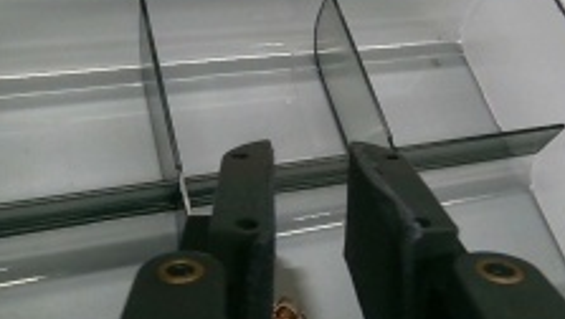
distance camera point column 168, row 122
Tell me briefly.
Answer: From the lens, point column 168, row 122 is about 14.4 centimetres away.
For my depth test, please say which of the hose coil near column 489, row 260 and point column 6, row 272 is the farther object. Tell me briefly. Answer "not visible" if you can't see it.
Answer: not visible
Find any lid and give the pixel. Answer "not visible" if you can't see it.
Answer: not visible
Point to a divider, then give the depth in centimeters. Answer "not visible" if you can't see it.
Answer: column 310, row 173, 15.5 centimetres
